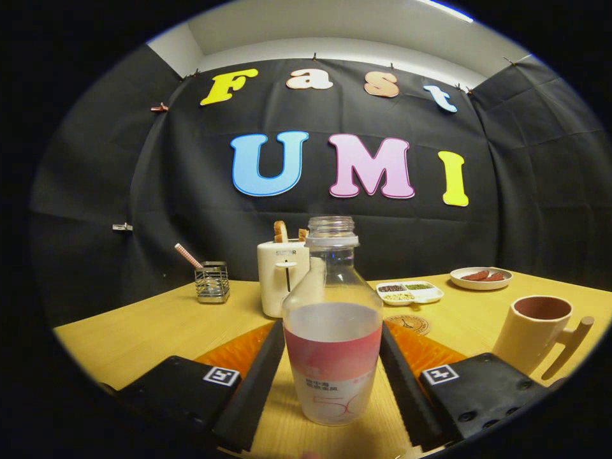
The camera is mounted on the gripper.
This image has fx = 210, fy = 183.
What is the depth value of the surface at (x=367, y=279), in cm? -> 71.7 centimetres
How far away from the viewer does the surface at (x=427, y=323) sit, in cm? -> 26.8 centimetres
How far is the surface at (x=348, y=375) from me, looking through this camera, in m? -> 0.094 metres
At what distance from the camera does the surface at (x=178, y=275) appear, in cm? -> 70.2 centimetres
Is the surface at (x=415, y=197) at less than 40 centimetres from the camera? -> no
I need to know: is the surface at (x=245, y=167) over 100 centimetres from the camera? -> no
